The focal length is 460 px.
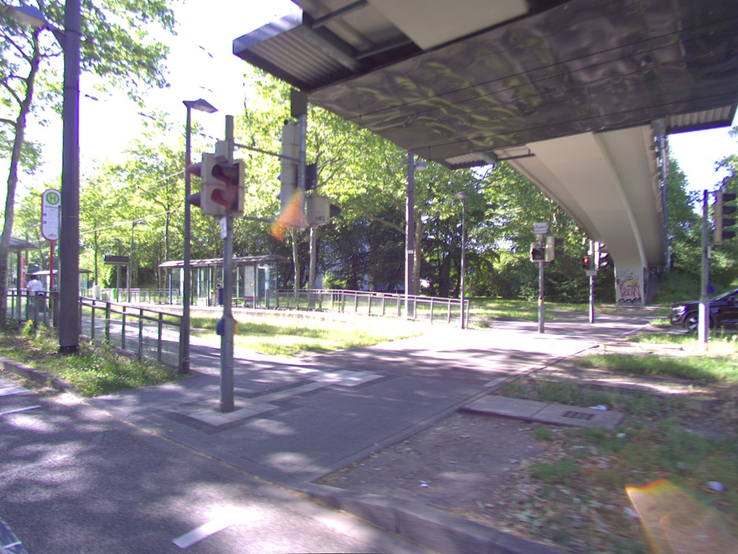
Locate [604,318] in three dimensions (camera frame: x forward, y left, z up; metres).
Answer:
(23.83, -11.72, -2.01)

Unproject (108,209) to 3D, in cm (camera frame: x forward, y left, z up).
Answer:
(3425, 2010, 503)

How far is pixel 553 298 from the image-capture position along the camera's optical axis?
36.9m

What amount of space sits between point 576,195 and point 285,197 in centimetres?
1777

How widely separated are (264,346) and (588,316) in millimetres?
20680

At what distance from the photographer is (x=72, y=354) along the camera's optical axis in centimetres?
825

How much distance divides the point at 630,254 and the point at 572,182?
16057mm

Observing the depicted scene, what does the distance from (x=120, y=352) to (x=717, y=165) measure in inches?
1970

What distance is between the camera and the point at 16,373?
7.20m

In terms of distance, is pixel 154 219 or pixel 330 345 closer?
pixel 330 345

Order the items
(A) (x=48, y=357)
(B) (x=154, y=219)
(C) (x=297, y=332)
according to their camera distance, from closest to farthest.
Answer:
(A) (x=48, y=357)
(C) (x=297, y=332)
(B) (x=154, y=219)

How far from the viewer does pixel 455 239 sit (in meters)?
43.2

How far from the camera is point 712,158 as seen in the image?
42251 millimetres

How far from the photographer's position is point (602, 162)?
14463mm

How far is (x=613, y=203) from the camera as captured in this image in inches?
786

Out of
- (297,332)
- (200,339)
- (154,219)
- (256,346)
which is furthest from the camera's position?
(154,219)

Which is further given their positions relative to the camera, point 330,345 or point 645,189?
point 645,189

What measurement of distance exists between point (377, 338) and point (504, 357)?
140 inches

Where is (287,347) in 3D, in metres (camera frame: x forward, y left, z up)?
(10.10, 1.81, -1.52)

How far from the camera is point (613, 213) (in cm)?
2191

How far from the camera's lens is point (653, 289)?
3856 cm

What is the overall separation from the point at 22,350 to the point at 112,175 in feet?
72.9

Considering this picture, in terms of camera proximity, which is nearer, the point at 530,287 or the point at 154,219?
the point at 530,287
